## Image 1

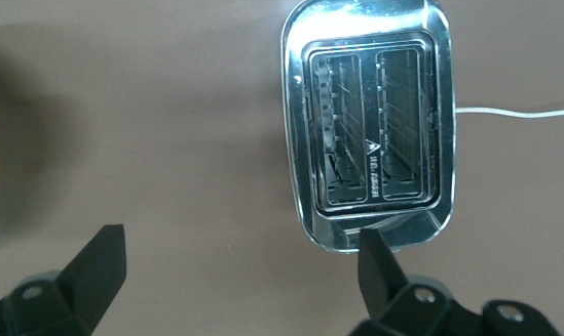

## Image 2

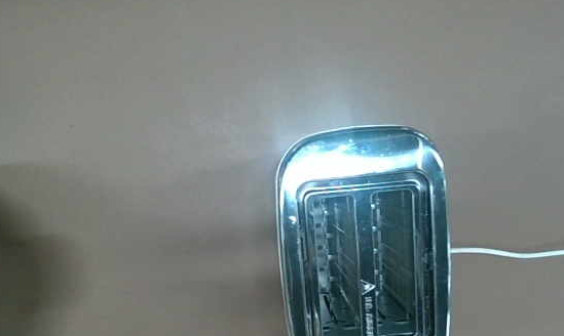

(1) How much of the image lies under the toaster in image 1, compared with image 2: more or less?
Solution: More
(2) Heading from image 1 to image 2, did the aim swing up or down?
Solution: Up
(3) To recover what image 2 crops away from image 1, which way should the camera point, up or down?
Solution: Down
